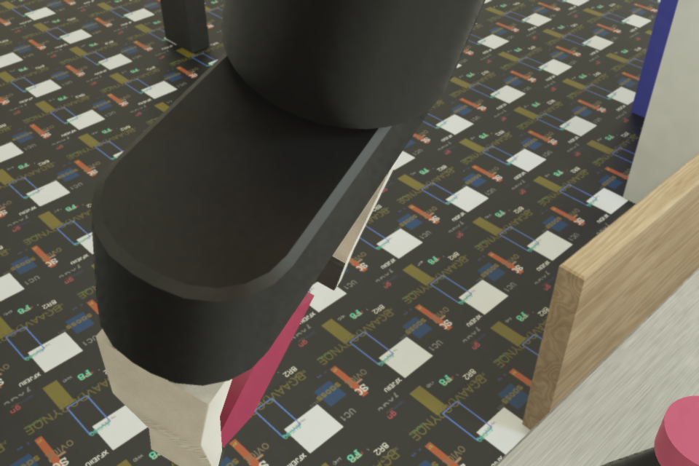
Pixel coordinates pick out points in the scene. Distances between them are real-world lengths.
The Euclidean distance from the point at <416, 14> to the point at <330, 264> measures 18cm.
Looking through the camera, the point at <491, 15> is about 307cm away.
As the crow flies, the point at <491, 15> to the point at <46, 369> is 215cm.
A string stretched from the point at <349, 26> to the point at <302, 448> would measure 148cm.
From the lens, the point at <416, 14> is about 14cm away.
Of the point at <302, 448> and the point at <440, 295>, the shallower in depth is the point at <302, 448>.
